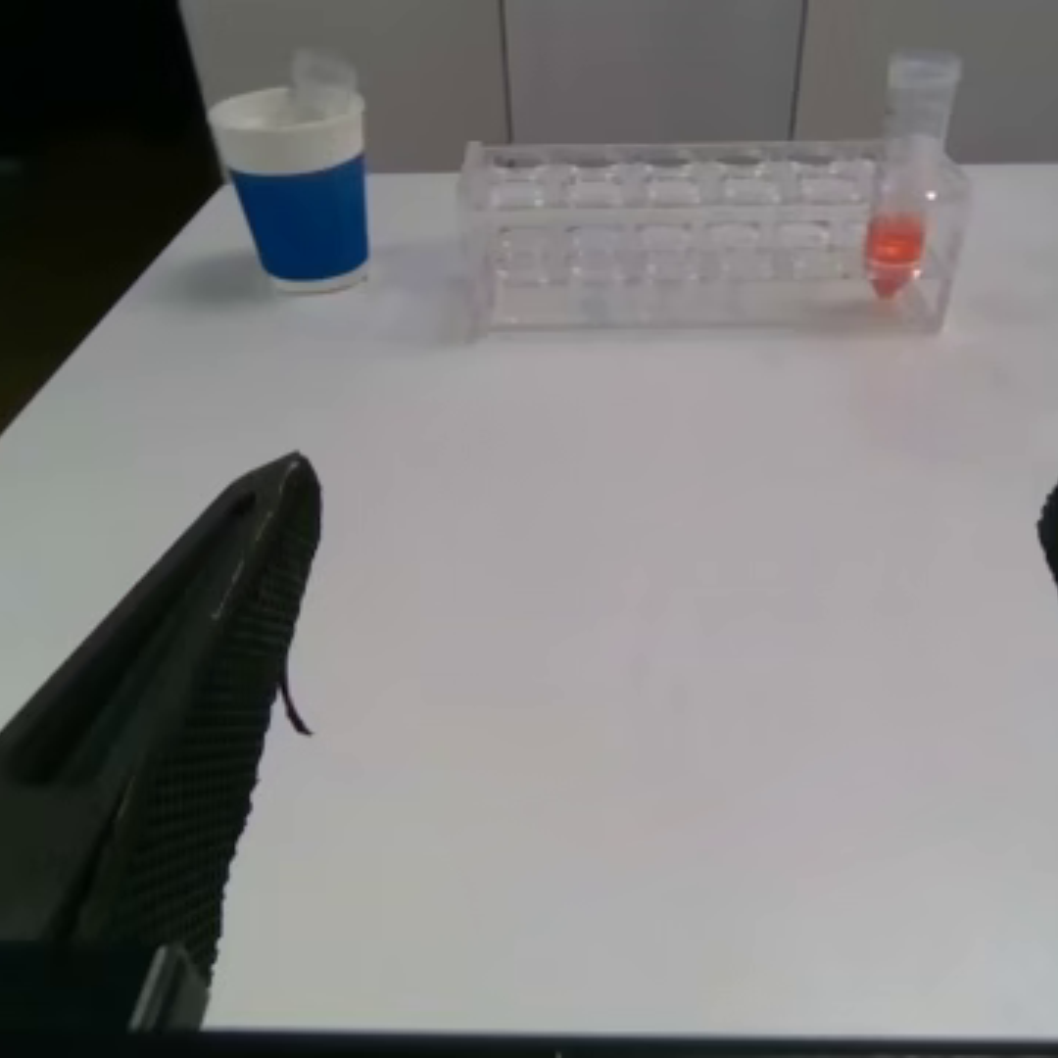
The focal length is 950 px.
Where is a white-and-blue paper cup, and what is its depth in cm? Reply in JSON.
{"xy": [292, 160], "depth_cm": 46.8}
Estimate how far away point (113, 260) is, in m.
2.422
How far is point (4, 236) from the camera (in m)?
2.549
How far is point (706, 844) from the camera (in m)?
0.256
